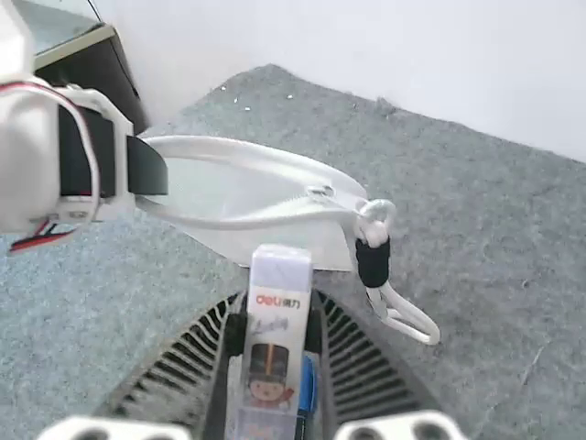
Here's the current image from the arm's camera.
> Which is further into the scene, the surface at x=68, y=186 or the small white eraser at x=273, y=316?
the surface at x=68, y=186
> How far into the scene is the surface at x=226, y=44, counting from the camera? I need it in centimetres.
roughly 74.0 cm
> what depth is the surface at x=52, y=276 at
I need it in centimetres.
roughly 41.8 cm
